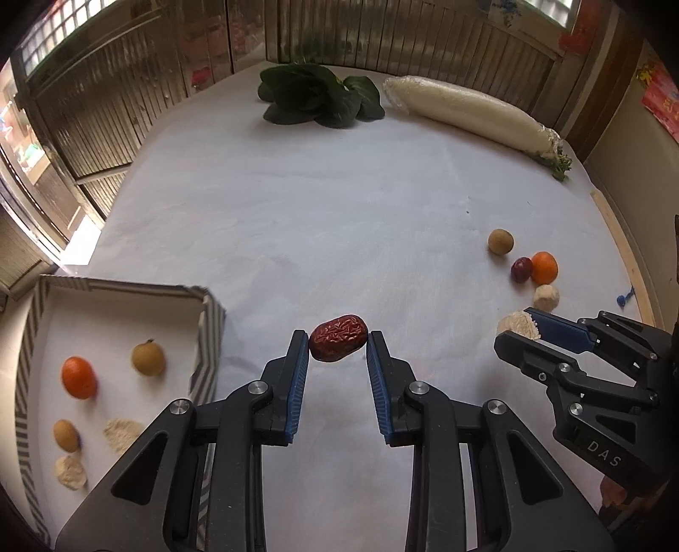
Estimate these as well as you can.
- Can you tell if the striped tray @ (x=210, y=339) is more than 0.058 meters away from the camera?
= yes
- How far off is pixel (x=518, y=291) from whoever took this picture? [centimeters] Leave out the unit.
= 19.4
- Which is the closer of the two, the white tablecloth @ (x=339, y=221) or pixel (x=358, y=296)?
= pixel (x=358, y=296)
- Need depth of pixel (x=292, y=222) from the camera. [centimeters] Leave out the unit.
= 21.1
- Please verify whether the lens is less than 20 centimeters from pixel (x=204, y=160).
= no
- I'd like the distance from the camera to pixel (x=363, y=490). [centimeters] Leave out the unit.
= 12.1
